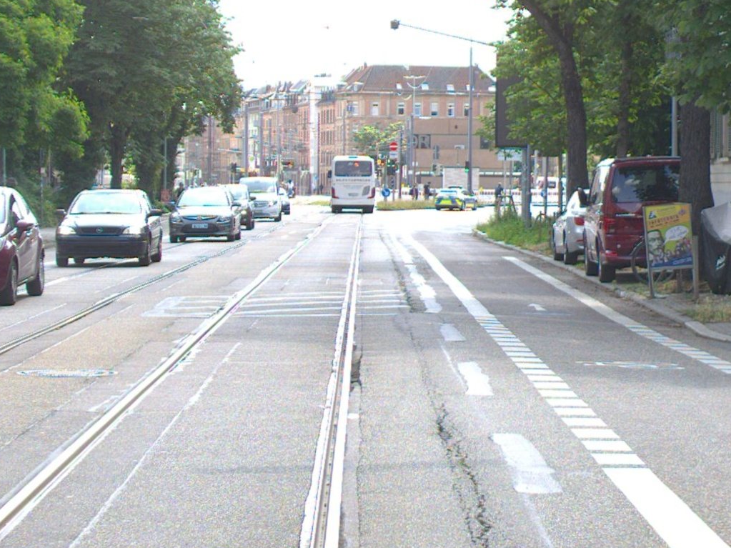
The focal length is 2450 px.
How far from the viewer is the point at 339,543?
10660 mm

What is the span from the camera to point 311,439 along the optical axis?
14516mm

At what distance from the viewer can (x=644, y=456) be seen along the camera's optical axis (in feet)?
45.1

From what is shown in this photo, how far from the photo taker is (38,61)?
220 feet

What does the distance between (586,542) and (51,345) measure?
42.6ft

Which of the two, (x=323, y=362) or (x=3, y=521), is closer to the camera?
(x=3, y=521)

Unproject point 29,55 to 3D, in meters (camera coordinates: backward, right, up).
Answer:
(-67.28, -9.23, 5.97)

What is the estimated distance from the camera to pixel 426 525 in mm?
10909

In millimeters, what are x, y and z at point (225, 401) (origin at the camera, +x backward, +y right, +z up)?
(-16900, -962, -873)

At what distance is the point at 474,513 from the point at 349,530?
72 centimetres

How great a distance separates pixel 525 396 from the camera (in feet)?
57.6

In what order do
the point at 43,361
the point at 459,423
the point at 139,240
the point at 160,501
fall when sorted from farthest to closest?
the point at 139,240
the point at 43,361
the point at 459,423
the point at 160,501

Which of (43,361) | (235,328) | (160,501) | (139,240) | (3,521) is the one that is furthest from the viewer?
(139,240)

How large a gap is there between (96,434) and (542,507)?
4151 mm

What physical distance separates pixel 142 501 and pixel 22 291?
18340 millimetres

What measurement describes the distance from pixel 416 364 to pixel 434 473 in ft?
24.5

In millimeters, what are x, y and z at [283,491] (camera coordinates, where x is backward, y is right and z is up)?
(-12102, -406, -1064)

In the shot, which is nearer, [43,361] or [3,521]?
[3,521]

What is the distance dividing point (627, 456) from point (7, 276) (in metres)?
16.8

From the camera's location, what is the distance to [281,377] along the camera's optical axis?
19.0 m

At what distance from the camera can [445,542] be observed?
1043 cm

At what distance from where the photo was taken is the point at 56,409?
53.2ft

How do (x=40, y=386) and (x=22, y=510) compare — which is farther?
(x=40, y=386)
